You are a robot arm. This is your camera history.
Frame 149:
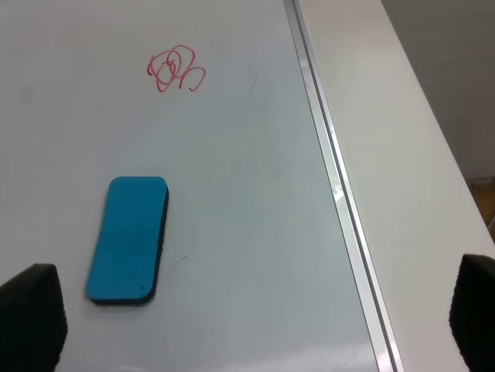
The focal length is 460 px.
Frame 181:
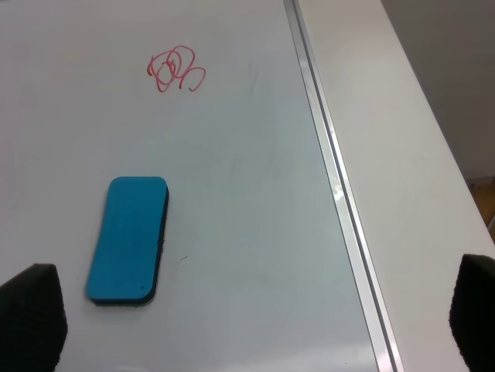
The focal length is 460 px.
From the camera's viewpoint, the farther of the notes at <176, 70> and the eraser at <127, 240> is the notes.
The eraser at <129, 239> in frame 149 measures 0.057 meters across.
